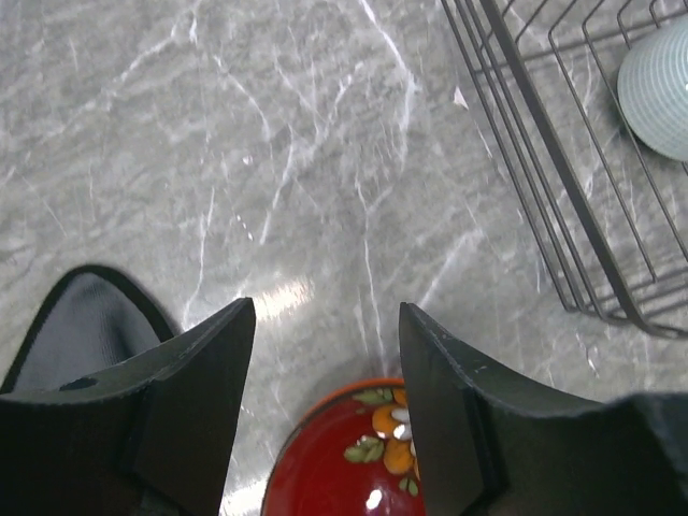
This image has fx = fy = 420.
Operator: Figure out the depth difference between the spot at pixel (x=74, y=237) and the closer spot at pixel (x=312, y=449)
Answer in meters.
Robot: 0.055 meters
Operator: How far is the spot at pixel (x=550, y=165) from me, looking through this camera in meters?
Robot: 0.336 meters
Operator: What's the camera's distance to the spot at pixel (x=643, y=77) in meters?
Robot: 0.301 meters
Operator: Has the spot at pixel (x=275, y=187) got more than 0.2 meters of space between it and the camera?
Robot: yes
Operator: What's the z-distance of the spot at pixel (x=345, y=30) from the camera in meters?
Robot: 0.346 meters
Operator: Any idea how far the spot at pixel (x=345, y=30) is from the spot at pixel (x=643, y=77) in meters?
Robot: 0.227 meters
